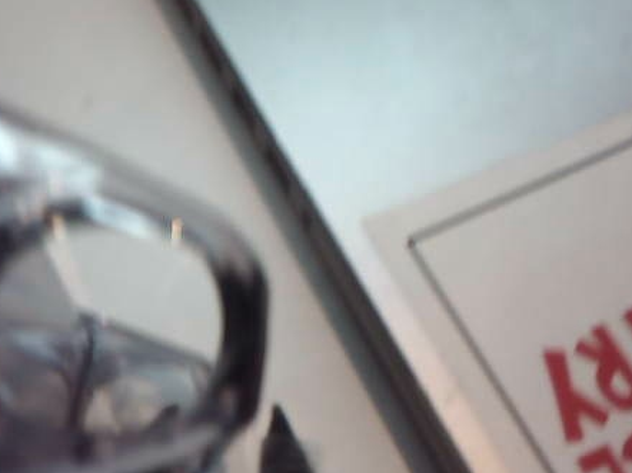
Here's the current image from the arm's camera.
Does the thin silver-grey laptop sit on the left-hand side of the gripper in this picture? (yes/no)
no

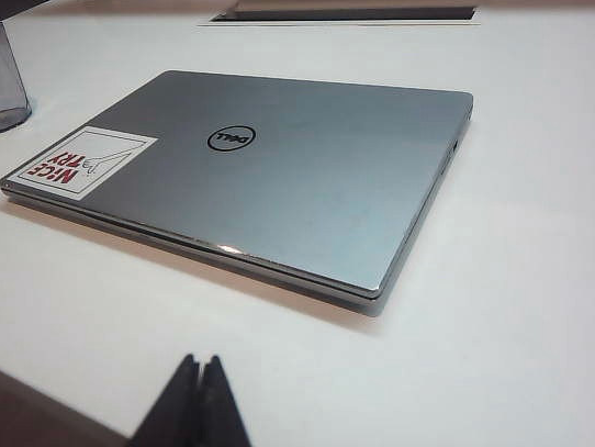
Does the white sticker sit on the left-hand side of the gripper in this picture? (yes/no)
yes

